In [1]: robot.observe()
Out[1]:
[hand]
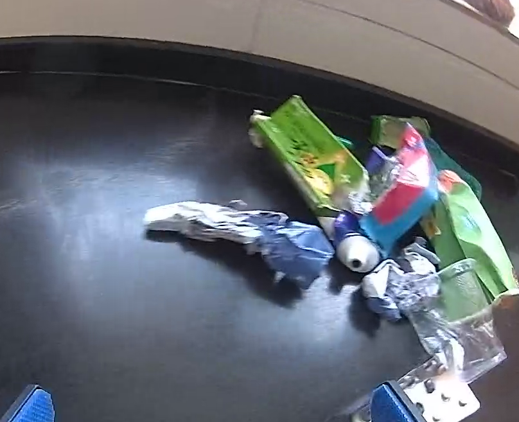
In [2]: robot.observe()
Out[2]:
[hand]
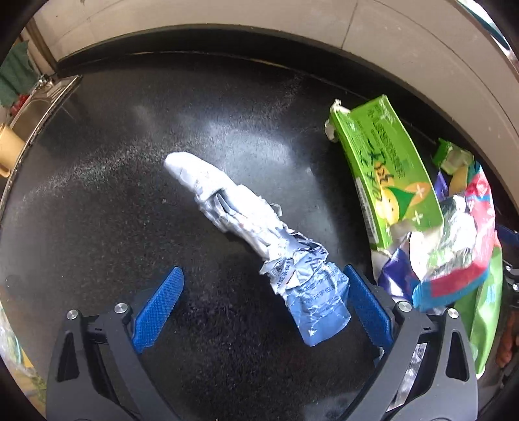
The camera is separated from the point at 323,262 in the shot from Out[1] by 9 inches.
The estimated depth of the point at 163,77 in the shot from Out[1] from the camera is 13 inches.
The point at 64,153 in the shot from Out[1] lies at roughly 10 inches from the camera.
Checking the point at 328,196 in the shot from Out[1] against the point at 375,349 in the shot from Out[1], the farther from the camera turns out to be the point at 328,196 in the shot from Out[1].
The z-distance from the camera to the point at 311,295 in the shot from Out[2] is 3 inches.
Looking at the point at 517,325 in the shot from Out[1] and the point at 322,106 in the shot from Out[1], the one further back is the point at 322,106 in the shot from Out[1].
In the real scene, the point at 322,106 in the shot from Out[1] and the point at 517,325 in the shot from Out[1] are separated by 10 inches, point to point.
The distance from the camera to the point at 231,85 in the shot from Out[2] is 6 inches.
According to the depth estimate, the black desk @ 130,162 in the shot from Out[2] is 5 inches from the camera.
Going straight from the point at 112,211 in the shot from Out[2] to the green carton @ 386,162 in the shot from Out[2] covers 7 inches.
